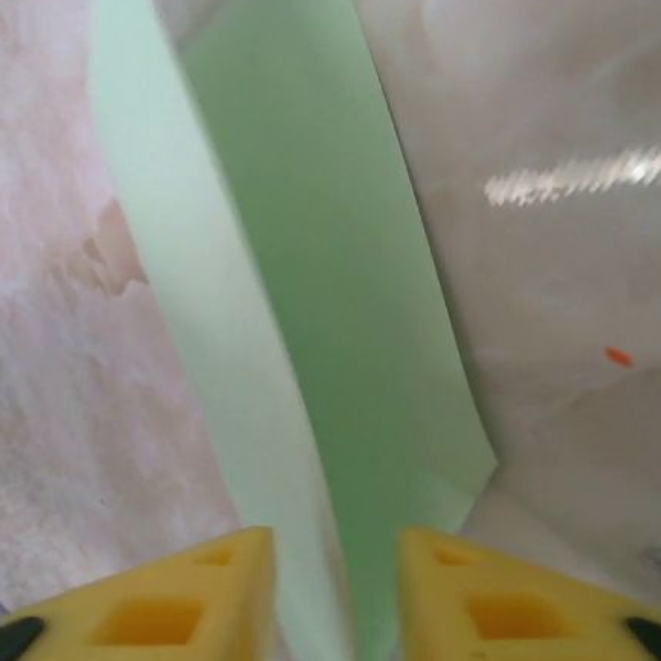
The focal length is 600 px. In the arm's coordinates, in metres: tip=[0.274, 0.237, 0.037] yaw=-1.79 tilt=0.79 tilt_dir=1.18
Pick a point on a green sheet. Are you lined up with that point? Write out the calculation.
Green sheet: at (280, 69)
Where the gripper would land, going straight down: (426, 493)
Offset right in the picture ≈ -0.033 m
Offset up in the picture ≈ 0.073 m
Picture right, in the arm's axes = (cos(yaw), sin(yaw)) = (cos(-1.79), sin(-1.79)) = (-0.217, -0.976)
Picture up, in the arm's axes = (-sin(yaw), cos(yaw)) = (0.976, -0.217)
Move = offset right × picture right + offset up × picture up = -0.033 × (-0.217, -0.976) + 0.073 × (0.976, -0.217) = (0.078, 0.016) m
Goal = tip + move = (0.274, 0.237) + (0.078, 0.016) = (0.352, 0.253) m
Distance to move = √(0.078² + 0.016²) = 0.080 m
Lined up (within 0.02 m)? 0.080 ≥ 0.02, so no
